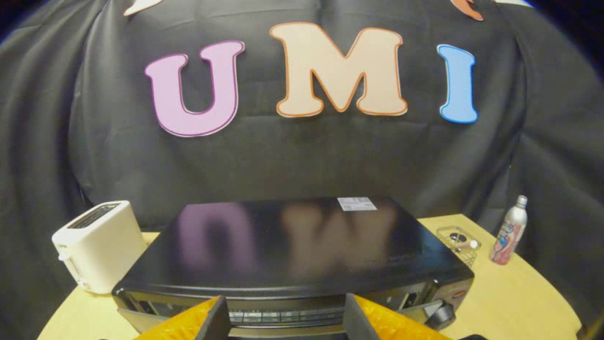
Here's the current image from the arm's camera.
<question>I need to know which of pixel (x=325, y=107) and pixel (x=284, y=304) is farther from the camera.
A: pixel (x=284, y=304)
B: pixel (x=325, y=107)</question>
<answer>B</answer>
<question>I need to know which of pixel (x=335, y=180) and pixel (x=446, y=330) is farther from the camera.
A: pixel (x=446, y=330)
B: pixel (x=335, y=180)</question>
<answer>B</answer>
<question>I need to know which of pixel (x=475, y=176) and pixel (x=186, y=61) is farther from the camera.
A: pixel (x=475, y=176)
B: pixel (x=186, y=61)</question>
<answer>A</answer>
<question>Find out if pixel (x=100, y=263) is farther than 150 mm from the camera
A: Yes
B: No</question>
<answer>A</answer>
